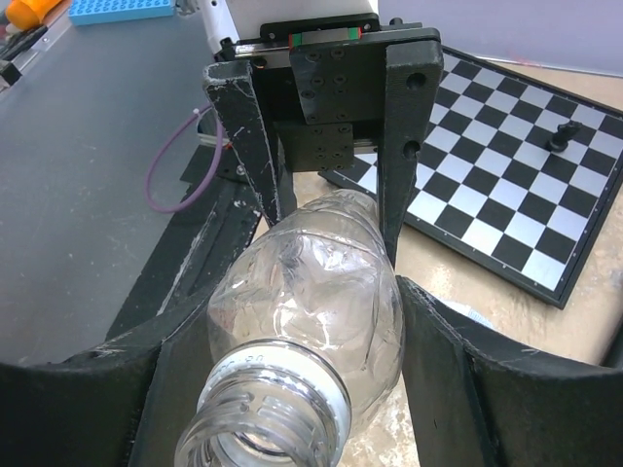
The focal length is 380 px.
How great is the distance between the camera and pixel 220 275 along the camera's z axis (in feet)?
1.473

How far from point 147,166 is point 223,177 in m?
0.115

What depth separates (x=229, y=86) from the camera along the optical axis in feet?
0.505

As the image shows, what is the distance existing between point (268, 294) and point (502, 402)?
0.068 m

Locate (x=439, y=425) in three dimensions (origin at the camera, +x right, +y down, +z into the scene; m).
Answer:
(0.029, 0.046, 0.093)

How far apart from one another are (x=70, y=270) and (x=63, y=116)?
28.9 centimetres

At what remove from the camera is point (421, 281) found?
0.433m

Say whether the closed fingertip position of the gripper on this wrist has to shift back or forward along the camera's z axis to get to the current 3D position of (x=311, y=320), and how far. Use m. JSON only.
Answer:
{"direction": "back", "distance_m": 0.044}

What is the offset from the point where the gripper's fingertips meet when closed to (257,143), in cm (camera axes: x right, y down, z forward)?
(-2.7, -6.2, 2.6)

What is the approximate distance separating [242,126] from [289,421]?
0.129 metres

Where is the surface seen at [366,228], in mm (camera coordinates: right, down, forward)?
(19, -4, 153)

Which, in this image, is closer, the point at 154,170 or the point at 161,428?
the point at 161,428

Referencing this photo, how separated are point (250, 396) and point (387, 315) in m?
0.054

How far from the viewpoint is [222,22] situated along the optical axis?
0.397 m

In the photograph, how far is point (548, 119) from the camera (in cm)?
51.0

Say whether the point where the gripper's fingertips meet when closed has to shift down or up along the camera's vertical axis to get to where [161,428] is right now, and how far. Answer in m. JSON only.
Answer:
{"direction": "down", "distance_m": 0.020}

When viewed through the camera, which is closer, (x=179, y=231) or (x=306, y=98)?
(x=306, y=98)

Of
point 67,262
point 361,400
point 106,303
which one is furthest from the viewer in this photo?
point 67,262

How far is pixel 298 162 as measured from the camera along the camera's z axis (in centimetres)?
22.8

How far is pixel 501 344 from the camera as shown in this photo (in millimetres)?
80

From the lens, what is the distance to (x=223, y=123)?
169 millimetres

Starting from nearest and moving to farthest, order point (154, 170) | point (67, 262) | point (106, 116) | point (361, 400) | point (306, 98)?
point (361, 400), point (306, 98), point (67, 262), point (154, 170), point (106, 116)

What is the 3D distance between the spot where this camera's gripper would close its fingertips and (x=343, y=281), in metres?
0.034

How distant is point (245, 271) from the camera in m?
0.122

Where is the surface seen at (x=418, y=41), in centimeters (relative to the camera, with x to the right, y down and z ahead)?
(3.8, -7.6, 14.6)

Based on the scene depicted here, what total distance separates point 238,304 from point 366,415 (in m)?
0.052

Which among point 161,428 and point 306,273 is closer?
point 161,428
